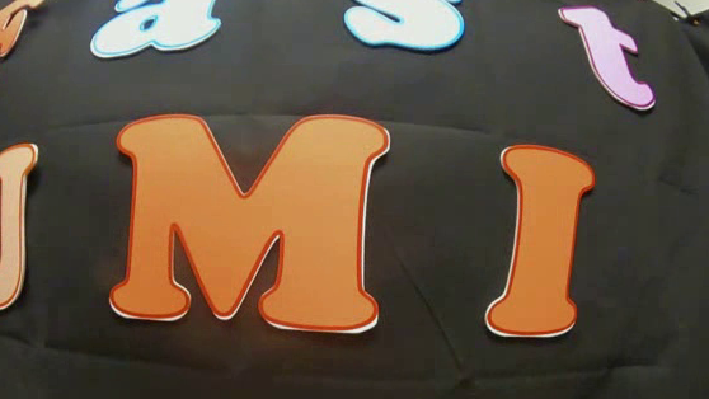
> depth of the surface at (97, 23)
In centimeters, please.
Its depth is about 55 centimeters.
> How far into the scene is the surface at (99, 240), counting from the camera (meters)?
I'd estimate 0.47 meters.
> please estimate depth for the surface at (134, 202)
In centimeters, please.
Approximately 47 centimeters.
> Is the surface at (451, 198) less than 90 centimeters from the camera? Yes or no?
yes
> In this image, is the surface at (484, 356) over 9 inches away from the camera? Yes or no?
yes
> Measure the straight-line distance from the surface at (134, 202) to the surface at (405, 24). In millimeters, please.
The distance is about 459 millimeters.
